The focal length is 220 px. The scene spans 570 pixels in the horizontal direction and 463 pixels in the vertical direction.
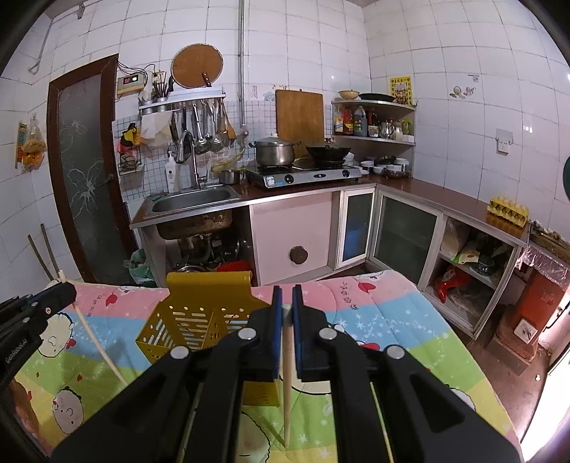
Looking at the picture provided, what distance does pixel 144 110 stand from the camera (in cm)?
100.8

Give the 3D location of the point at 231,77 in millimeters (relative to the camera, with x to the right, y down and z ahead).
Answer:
(-386, -1118, 1245)

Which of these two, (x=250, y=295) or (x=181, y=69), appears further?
(x=181, y=69)

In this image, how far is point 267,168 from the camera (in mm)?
1302

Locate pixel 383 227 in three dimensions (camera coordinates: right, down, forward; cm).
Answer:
(70.8, -4.7, 147.6)

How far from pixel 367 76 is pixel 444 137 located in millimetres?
1023

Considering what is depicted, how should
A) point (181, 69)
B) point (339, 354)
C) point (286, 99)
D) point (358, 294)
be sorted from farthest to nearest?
point (286, 99), point (181, 69), point (358, 294), point (339, 354)

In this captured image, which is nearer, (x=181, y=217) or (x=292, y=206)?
(x=181, y=217)

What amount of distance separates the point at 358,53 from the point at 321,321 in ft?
8.007

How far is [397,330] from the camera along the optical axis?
0.312 metres

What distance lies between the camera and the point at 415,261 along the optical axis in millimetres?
1253

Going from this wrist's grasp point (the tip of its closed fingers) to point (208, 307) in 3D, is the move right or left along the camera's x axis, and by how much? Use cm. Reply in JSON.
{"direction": "left", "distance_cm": 9.5}

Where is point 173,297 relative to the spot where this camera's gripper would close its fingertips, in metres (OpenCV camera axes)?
(-0.140, 0.043, 0.111)

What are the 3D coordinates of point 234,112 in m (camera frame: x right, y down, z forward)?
(-0.362, -0.857, 1.358)

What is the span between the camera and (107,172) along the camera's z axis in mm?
1109

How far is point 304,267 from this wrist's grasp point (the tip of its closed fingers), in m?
1.386

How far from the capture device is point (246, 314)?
25.0 centimetres

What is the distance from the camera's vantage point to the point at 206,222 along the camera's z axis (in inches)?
42.81

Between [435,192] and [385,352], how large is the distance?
1.569 metres

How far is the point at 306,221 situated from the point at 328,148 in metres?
0.500

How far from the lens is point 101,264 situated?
1297 mm

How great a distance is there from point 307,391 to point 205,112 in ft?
5.042

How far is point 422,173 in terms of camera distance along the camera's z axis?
157.7 cm

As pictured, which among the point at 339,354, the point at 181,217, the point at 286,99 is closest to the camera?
the point at 339,354

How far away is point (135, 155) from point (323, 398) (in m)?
1.499

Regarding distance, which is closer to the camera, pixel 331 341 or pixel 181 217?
pixel 331 341

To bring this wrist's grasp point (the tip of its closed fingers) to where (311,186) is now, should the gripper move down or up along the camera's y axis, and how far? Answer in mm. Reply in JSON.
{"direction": "up", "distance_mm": 315}
